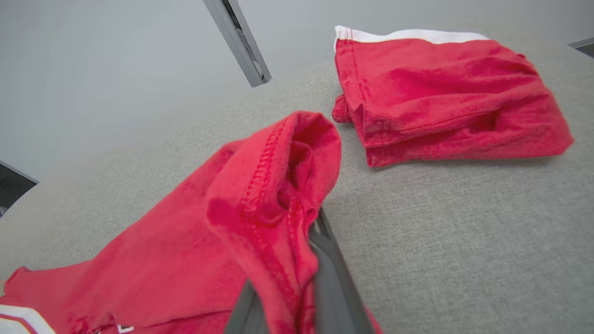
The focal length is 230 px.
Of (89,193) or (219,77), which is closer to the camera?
(89,193)

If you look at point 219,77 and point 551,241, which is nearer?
point 551,241

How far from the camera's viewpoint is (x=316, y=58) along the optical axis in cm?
62.1

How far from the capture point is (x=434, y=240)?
5.76 inches

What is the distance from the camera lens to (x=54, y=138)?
74.1 cm

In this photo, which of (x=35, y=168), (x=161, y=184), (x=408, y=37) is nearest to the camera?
(x=408, y=37)

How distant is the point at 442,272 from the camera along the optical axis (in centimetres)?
13.5

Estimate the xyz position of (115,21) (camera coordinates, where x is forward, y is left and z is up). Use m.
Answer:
(0.518, 0.420, 0.341)

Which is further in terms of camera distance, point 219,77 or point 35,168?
point 35,168

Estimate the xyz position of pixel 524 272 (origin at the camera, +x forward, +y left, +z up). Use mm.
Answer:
(119, -125, -58)

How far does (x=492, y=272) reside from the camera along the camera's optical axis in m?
0.125

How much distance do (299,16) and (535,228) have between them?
23.21 inches

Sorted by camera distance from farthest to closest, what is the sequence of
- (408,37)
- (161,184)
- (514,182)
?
(161,184) → (408,37) → (514,182)

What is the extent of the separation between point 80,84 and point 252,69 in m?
0.482

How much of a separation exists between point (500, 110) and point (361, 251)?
0.130 metres

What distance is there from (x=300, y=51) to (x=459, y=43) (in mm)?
459

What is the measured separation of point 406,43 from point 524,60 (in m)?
0.094

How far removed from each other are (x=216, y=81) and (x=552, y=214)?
27.34 inches

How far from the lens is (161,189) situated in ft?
0.925

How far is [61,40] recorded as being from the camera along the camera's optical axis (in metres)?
0.532

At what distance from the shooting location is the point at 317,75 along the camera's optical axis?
330 mm

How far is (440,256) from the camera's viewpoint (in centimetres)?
14.0

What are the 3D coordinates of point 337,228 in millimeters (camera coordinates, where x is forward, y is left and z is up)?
(172, -31, -46)
